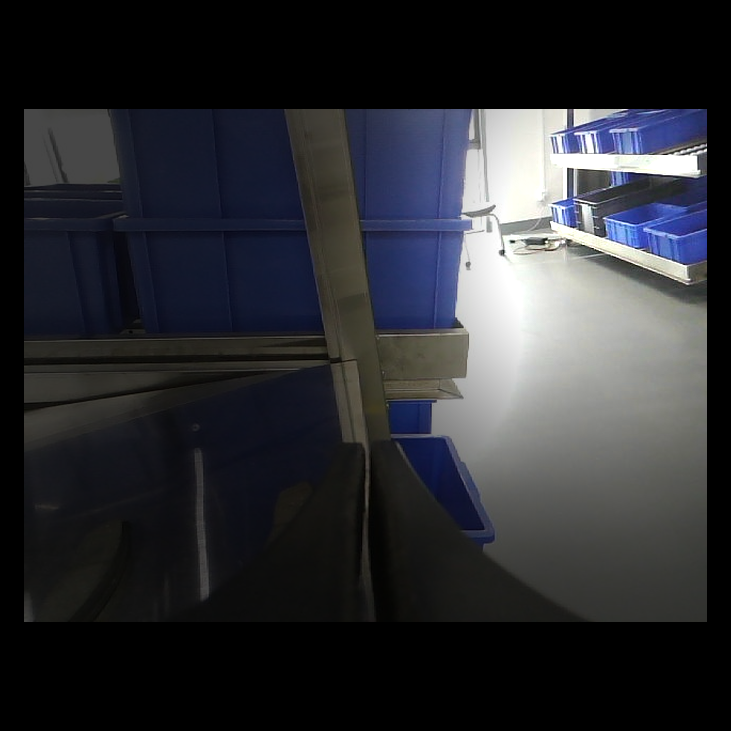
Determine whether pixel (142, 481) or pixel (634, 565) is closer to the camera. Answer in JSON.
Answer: {"value": "pixel (142, 481)"}
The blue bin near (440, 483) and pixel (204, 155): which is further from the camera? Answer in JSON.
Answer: {"value": "blue bin near (440, 483)"}
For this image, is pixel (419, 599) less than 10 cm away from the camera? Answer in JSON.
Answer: {"value": true}
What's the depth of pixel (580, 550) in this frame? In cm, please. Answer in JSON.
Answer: {"value_cm": 162.8}
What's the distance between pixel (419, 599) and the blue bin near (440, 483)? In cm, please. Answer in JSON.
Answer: {"value_cm": 141.7}
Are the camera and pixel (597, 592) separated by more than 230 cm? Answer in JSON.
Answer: {"value": false}
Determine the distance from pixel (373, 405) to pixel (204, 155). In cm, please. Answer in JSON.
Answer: {"value_cm": 38.6}
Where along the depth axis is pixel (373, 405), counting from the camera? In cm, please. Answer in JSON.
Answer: {"value_cm": 70.1}
